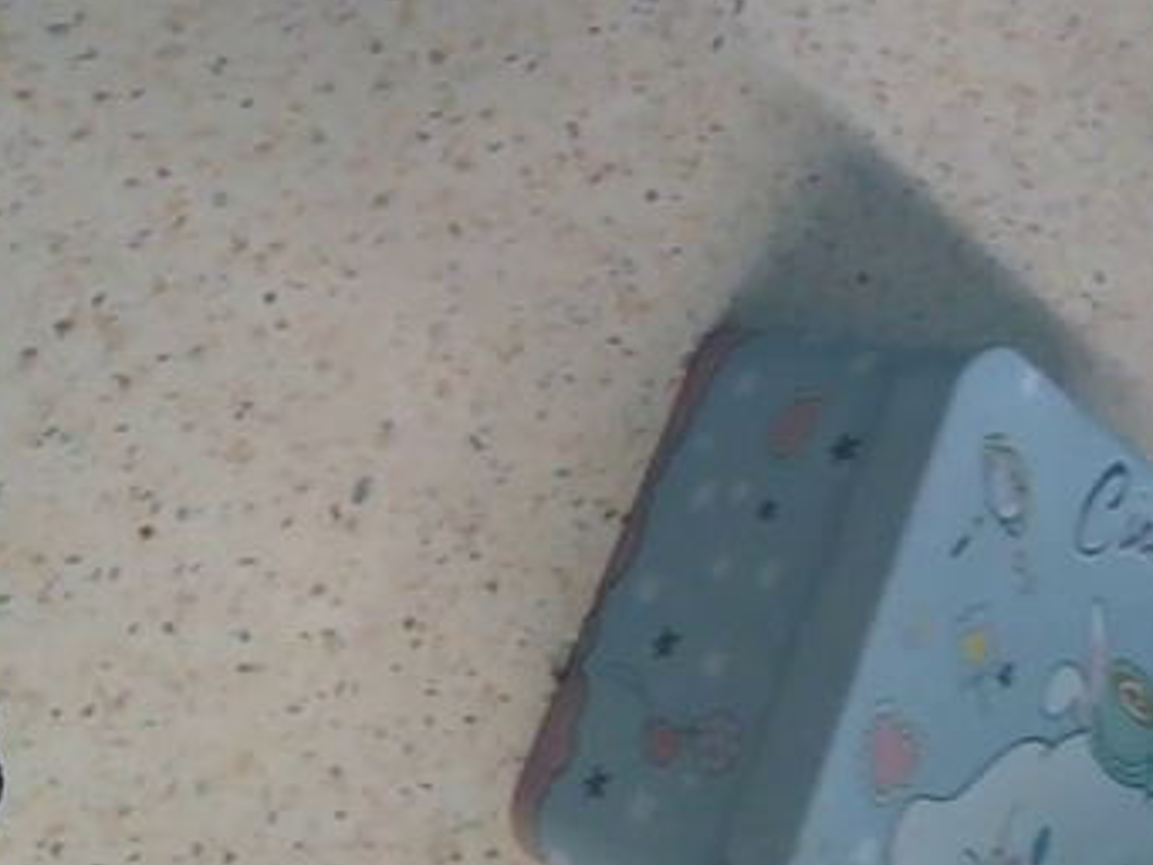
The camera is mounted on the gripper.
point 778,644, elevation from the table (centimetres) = 5.5
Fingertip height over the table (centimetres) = 15.3
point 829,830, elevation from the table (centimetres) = 7.5
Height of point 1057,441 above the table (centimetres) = 7.6
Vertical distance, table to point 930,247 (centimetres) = 0.0
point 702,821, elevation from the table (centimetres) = 5.3
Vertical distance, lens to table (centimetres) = 22.5
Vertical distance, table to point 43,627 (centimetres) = 0.0
